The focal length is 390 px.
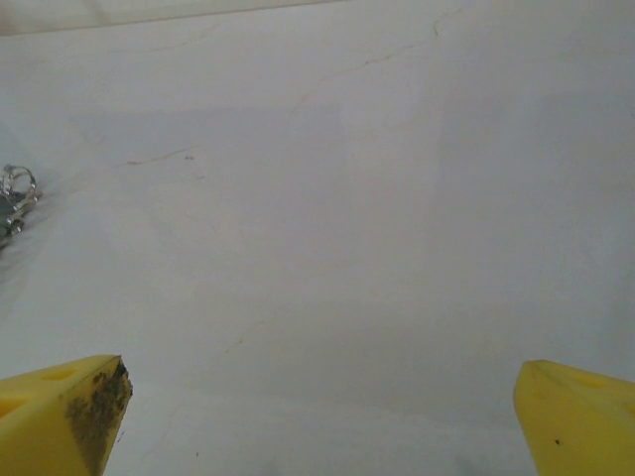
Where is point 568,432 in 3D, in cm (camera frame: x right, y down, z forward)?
(5.0, 3.8, 7.6)

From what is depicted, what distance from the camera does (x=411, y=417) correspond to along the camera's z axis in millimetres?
143

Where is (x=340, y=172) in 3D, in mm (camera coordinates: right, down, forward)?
(15, -39, 230)

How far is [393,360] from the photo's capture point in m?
0.158

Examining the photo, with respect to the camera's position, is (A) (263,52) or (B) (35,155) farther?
(A) (263,52)

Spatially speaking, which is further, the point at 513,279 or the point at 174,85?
the point at 174,85

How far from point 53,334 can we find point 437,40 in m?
0.323

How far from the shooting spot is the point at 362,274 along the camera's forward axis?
0.185 m

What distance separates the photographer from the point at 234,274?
0.642 ft

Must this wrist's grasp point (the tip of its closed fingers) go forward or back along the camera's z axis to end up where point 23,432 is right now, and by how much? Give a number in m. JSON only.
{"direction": "back", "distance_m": 0.030}

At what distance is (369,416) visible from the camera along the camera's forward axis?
14.6 cm

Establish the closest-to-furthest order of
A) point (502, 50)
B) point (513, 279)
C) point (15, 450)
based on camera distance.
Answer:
1. point (15, 450)
2. point (513, 279)
3. point (502, 50)

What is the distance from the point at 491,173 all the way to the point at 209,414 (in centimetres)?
18.3

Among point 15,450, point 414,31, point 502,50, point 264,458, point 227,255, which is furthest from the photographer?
point 414,31

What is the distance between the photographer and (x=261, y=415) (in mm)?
152

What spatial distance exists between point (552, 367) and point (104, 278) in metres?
0.205

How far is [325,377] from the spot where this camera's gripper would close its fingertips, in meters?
0.067

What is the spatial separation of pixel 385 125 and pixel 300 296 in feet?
0.428

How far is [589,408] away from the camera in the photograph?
0.070m

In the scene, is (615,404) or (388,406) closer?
(615,404)

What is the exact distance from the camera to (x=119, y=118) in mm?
306

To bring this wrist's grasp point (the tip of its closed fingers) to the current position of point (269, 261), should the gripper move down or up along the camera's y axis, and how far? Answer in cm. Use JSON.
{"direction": "up", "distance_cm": 2.2}

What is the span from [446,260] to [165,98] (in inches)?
10.09

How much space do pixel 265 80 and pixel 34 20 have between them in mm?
368

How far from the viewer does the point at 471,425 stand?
0.139 metres

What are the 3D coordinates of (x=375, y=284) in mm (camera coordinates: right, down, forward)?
(28, 21, 180)

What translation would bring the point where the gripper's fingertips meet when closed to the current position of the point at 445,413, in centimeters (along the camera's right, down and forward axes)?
(4.7, 3.1, 4.9)
